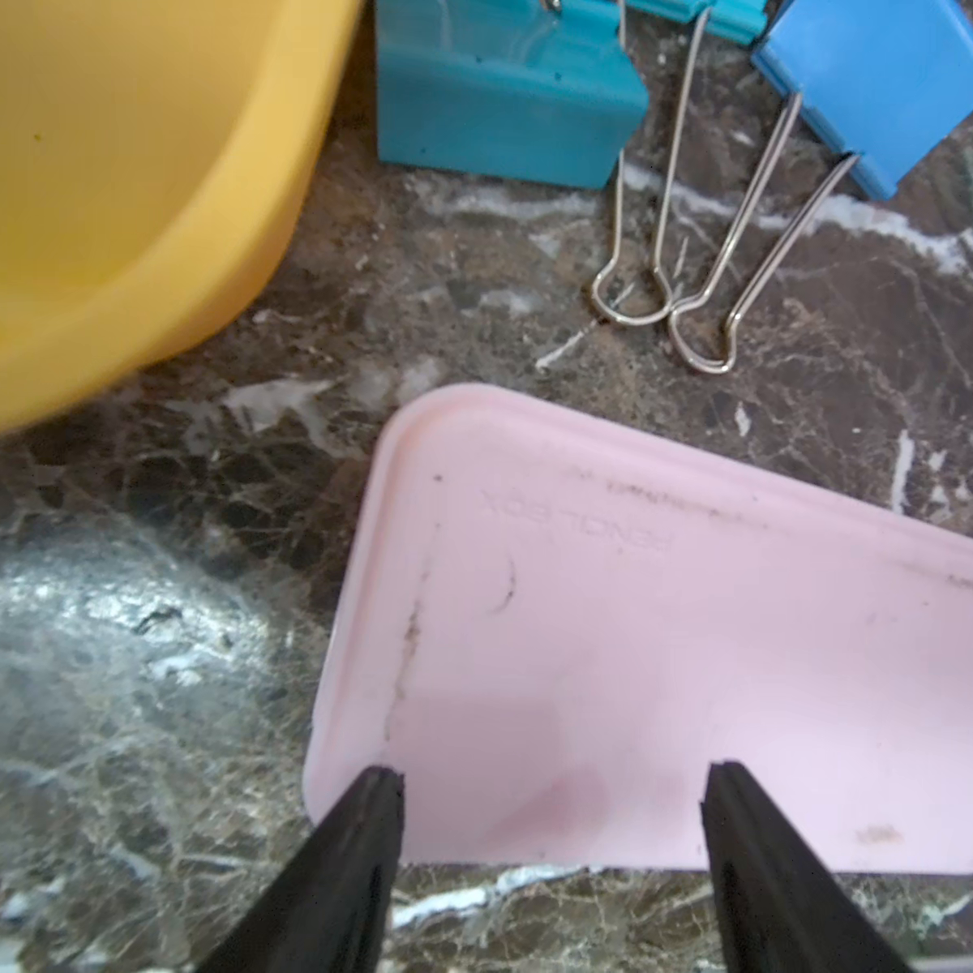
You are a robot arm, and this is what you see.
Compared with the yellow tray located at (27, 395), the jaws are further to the right in the image.
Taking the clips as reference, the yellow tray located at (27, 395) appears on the left side in the photo.
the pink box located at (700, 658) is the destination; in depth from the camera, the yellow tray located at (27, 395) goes farther
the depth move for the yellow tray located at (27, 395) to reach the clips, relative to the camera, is farther
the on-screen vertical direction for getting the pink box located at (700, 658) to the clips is up
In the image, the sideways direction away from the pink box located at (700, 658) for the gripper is left.
